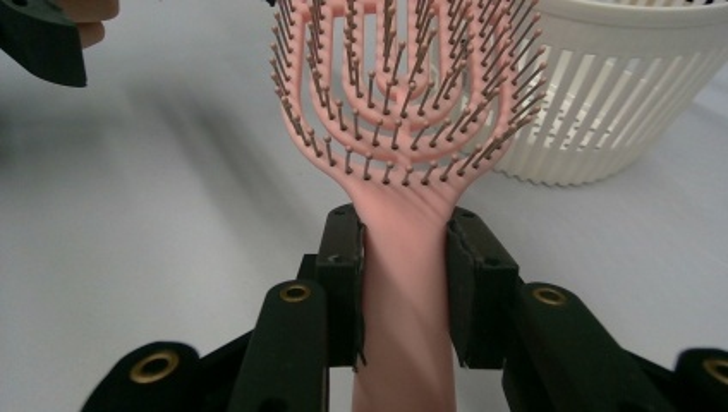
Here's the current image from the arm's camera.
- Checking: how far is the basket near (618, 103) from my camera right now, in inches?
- 6.4 inches
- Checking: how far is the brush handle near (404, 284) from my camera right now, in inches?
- 3.2 inches
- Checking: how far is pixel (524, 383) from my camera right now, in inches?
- 2.5 inches
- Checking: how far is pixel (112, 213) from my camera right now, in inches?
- 8.6 inches
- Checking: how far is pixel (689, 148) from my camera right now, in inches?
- 8.8 inches
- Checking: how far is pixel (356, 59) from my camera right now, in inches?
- 3.3 inches
